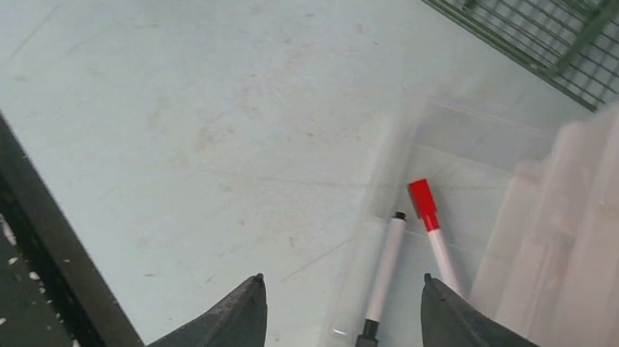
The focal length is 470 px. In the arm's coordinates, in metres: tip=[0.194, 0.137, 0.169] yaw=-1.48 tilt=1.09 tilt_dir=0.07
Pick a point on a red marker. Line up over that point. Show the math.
Red marker: at (420, 189)
Where the gripper would land: (336, 308)
Error right in the picture ≈ 0.053 m
Error up in the picture ≈ 0.073 m
Picture right, in the arm's axes = (cos(yaw), sin(yaw)) = (cos(-1.48), sin(-1.48)) = (0.091, -0.996)
Picture up, in the arm's axes = (-sin(yaw), cos(yaw)) = (0.996, 0.091)
Move = error right · picture right + error up · picture up = 0.053 · (0.091, -0.996) + 0.073 · (0.996, 0.091) = (0.078, -0.046) m
New position = tip + move = (0.194, 0.137) + (0.078, -0.046) = (0.272, 0.091) m
Distance to move = √(0.078² + (-0.046)²) = 0.091 m
Lined up to begin with (within 0.02 m)? 0.091 ≥ 0.02, so no
